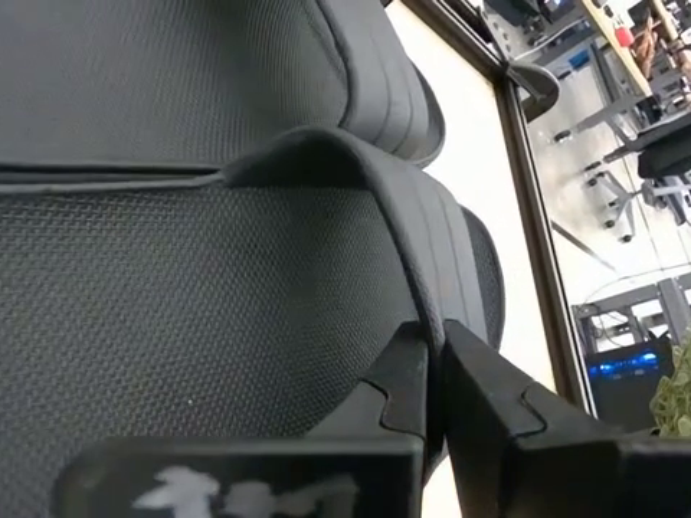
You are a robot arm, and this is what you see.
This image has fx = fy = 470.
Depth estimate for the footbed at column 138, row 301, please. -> From the lens, the footbed at column 138, row 301 is about 12.3 centimeters away.
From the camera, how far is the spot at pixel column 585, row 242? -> The spot at pixel column 585, row 242 appears at a camera distance of 299.9 centimeters.
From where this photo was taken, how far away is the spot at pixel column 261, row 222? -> The camera sees the spot at pixel column 261, row 222 at a depth of 15.1 centimeters.
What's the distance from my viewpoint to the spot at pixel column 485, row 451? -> The spot at pixel column 485, row 451 is at a depth of 6.6 centimeters.
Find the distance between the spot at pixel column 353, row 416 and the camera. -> The distance from the camera to the spot at pixel column 353, row 416 is 6.3 centimeters.
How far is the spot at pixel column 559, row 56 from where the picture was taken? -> The spot at pixel column 559, row 56 is at a depth of 254.9 centimeters.
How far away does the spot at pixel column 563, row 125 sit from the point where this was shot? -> Relative to the camera, the spot at pixel column 563, row 125 sits at a depth of 359.0 centimeters.
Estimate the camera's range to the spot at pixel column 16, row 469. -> The distance from the camera to the spot at pixel column 16, row 469 comes out to 9.9 centimeters.
